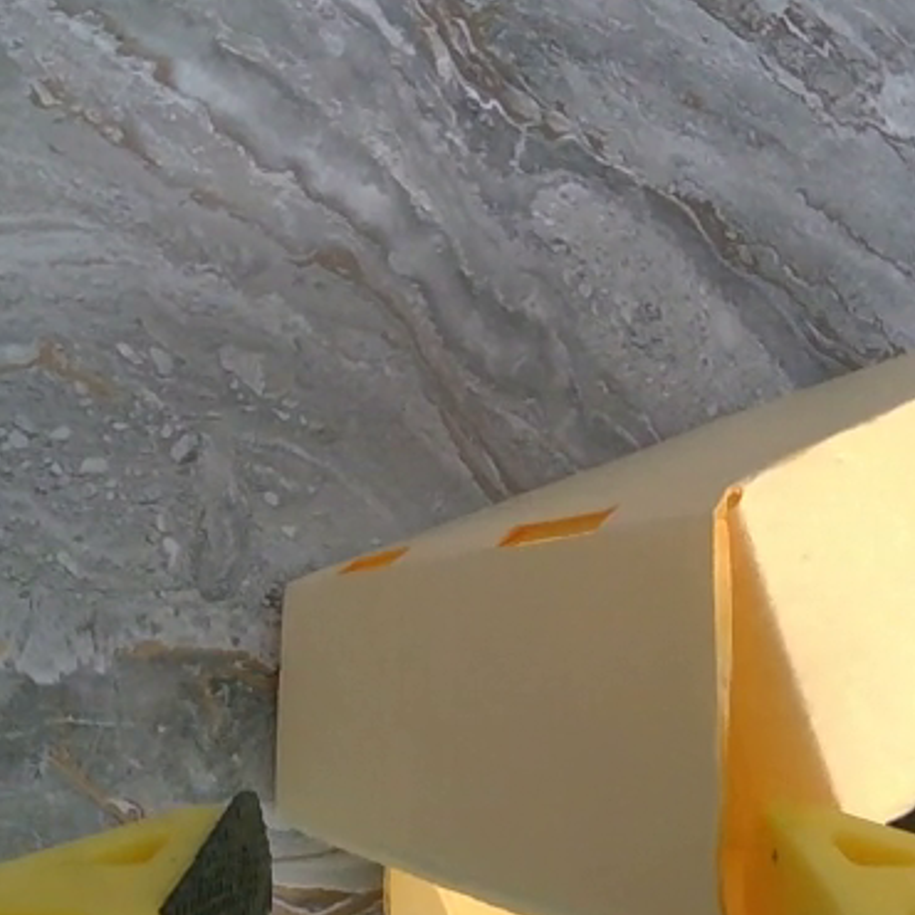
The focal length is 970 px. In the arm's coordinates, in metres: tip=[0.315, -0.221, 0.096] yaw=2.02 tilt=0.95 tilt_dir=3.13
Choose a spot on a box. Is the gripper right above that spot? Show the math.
Box: at (520, 691)
Going straight down, the gripper lands at: (231, 862)
Error right in the image ≈ 0.011 m
Error up in the image ≈ 0.019 m
Image right, in the arm's axes = (cos(yaw), sin(yaw)) = (cos(2.02), sin(2.02)) = (-0.434, 0.901)
Image up, in the arm's axes = (-sin(yaw), cos(yaw)) = (-0.901, -0.434)
Move = error right * image right + error up * image up = 0.011 * (-0.434, 0.901) + 0.019 * (-0.901, -0.434) = (-0.022, 0.002) m
New position = tip + move = (0.315, -0.221) + (-0.022, 0.002) = (0.293, -0.219) m
Distance to move = sqrt((-0.022)^2 + 0.002^2) = 0.022 m
Lined up (within 0.02 m)? 0.022 >= 0.02, so no
